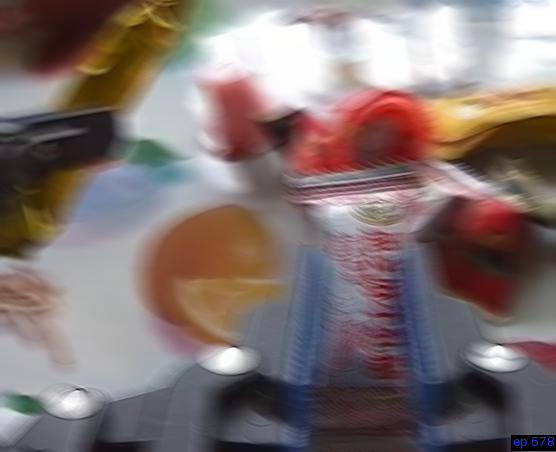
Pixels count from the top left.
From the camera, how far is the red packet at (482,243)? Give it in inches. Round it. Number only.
7
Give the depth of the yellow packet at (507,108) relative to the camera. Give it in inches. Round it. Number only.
8
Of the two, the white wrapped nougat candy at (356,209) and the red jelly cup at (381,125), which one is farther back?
red jelly cup
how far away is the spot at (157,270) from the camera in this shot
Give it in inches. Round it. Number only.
9
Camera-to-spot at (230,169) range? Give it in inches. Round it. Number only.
10
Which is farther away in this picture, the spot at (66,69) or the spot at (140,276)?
spot at (66,69)
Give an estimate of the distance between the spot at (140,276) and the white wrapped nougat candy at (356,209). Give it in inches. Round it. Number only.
6
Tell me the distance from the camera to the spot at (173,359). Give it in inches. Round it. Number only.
8
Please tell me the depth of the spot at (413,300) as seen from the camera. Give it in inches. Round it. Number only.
4
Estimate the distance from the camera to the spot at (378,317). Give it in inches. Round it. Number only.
4
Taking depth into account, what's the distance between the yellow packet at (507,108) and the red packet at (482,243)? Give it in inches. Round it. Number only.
3
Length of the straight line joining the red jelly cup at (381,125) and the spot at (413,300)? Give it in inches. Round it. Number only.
5
